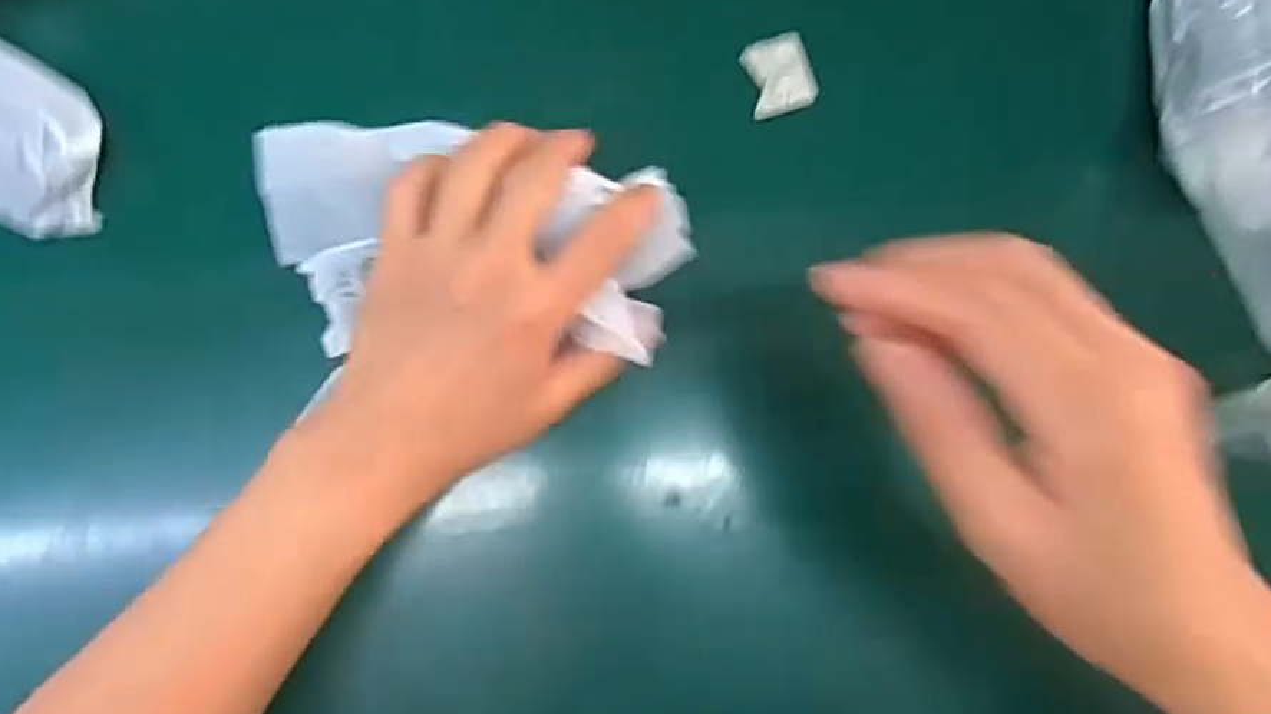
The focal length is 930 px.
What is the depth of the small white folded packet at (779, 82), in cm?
40.4
